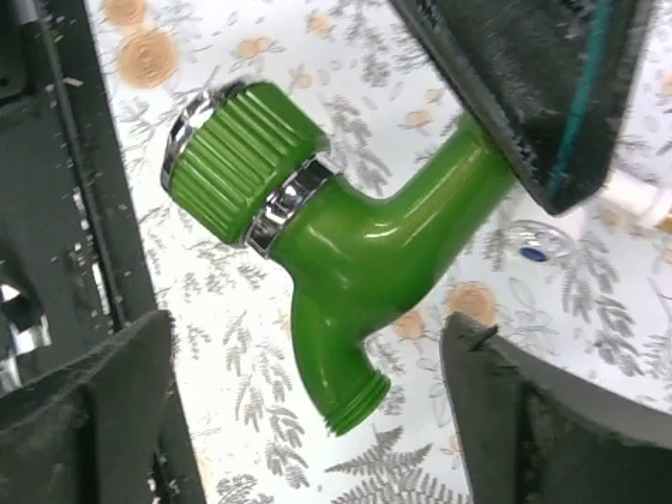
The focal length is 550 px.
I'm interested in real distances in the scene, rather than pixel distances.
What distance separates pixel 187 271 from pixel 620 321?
10.14 inches

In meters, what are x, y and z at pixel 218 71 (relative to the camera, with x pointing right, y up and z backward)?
(-0.075, 0.115, -0.351)

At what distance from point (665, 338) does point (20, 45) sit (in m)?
0.433

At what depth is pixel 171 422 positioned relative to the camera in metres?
0.318

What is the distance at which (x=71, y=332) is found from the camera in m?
0.320

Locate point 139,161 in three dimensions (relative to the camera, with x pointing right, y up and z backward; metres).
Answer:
(-0.123, 0.056, -0.340)

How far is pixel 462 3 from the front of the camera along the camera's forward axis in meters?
0.095

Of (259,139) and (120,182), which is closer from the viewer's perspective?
(259,139)

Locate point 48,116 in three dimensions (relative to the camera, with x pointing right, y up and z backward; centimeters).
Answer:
(-18.2, 8.6, -34.2)

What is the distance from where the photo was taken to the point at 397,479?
0.311 metres

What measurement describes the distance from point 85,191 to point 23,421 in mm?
290

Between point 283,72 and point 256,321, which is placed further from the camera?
point 283,72

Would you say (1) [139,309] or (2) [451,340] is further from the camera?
(1) [139,309]

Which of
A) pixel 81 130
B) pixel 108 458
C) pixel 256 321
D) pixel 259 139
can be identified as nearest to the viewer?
pixel 108 458

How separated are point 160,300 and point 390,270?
0.765ft

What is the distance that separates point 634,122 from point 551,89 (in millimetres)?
290

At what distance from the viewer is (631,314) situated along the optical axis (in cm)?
32.8

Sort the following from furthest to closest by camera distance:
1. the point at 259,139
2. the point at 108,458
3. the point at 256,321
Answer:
the point at 256,321 > the point at 259,139 > the point at 108,458

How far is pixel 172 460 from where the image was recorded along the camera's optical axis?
313 millimetres

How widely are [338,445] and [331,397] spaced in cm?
19.1

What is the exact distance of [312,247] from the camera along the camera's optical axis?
0.414 feet

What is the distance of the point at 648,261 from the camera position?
334 millimetres

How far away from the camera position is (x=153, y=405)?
12.8 cm
